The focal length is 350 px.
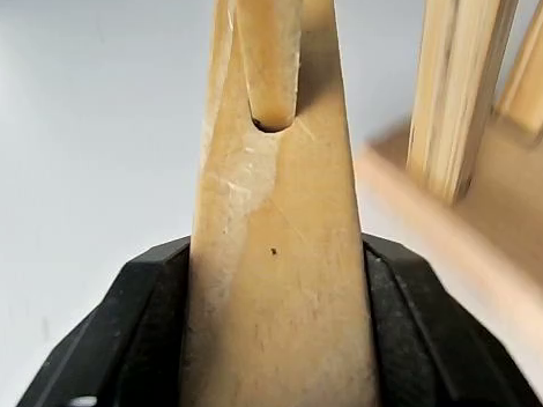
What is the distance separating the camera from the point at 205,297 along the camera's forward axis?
7.4cm

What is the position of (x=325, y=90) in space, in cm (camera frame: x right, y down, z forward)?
(1.4, -3.0, 9.6)

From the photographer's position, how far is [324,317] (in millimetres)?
71

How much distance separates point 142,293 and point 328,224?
0.042 m

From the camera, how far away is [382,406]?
2.55 inches

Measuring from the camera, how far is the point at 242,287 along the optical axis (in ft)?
0.245

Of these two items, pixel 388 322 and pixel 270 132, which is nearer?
pixel 388 322

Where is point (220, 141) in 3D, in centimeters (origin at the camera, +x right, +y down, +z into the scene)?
(-1.3, -1.6, 9.2)

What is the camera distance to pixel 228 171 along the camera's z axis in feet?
0.290

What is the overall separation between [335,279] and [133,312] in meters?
0.041

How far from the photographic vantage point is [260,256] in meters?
0.078

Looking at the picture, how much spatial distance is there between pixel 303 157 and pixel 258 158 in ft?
0.038

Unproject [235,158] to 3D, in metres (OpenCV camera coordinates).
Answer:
(-0.009, -0.011, 0.090)

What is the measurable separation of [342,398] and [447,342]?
0.88 inches

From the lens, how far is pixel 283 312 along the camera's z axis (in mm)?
72

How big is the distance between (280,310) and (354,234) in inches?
0.96

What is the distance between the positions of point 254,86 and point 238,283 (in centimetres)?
4.5

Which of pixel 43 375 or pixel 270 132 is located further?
pixel 270 132

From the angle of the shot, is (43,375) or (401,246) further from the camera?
(401,246)

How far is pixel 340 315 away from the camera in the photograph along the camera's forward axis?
0.234 ft

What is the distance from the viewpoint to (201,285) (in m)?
0.076
